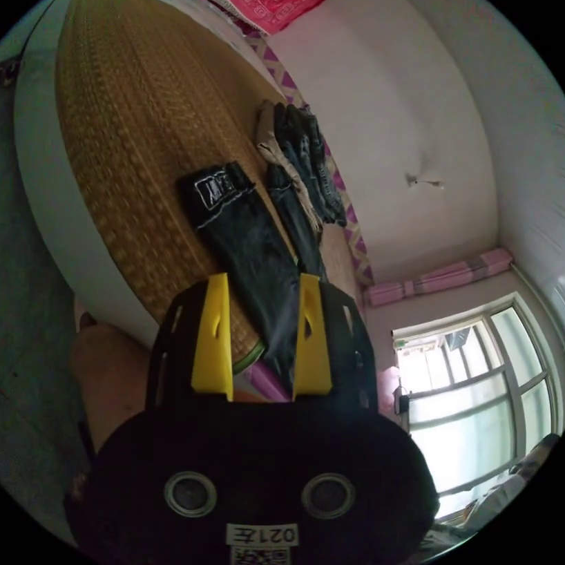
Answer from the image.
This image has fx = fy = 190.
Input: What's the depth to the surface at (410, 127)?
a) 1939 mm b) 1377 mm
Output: b
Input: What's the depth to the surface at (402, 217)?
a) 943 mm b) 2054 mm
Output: b
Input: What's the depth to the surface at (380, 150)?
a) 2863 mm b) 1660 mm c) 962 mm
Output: b
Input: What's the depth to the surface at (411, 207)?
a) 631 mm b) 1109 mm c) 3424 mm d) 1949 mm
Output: d
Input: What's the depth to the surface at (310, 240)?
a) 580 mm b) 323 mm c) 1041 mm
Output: a
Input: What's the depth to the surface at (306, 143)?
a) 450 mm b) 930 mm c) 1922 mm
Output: a
